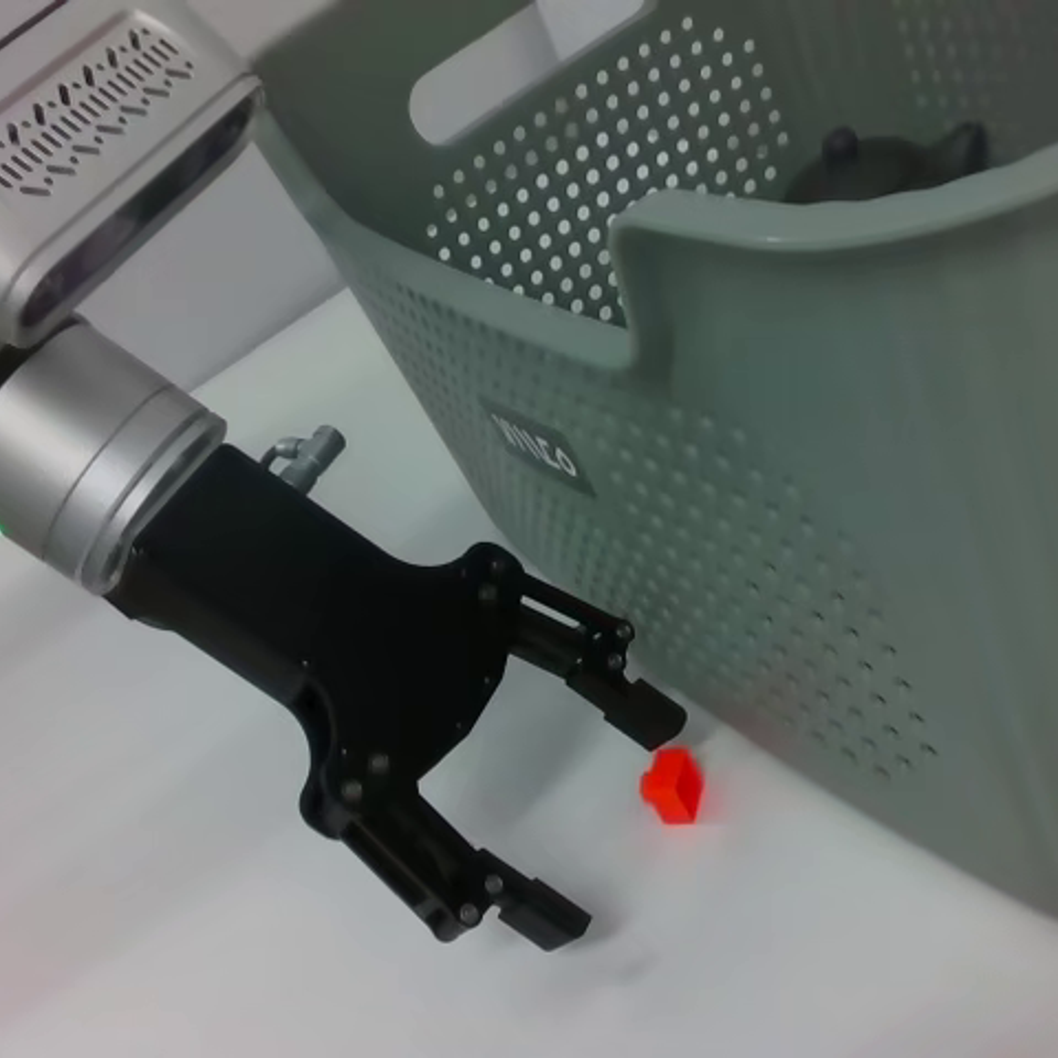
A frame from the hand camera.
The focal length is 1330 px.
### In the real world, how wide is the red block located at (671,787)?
0.019m

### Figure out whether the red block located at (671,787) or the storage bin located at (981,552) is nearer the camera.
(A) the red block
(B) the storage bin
B

